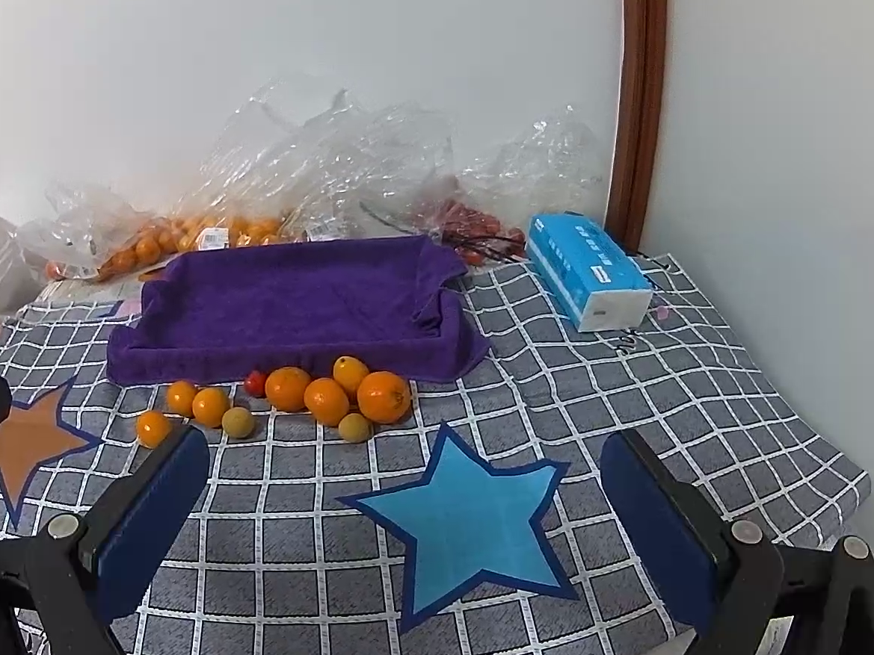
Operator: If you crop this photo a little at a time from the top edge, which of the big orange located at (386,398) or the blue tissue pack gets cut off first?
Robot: The blue tissue pack
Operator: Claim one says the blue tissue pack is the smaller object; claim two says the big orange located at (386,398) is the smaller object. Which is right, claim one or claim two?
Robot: Claim two
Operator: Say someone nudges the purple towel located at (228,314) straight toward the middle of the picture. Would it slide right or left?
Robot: Right
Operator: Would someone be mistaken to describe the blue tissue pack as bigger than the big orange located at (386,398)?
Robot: No
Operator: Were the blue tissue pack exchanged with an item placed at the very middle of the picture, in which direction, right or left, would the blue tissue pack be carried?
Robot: Left
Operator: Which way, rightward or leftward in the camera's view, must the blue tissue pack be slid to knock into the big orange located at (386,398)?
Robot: Leftward
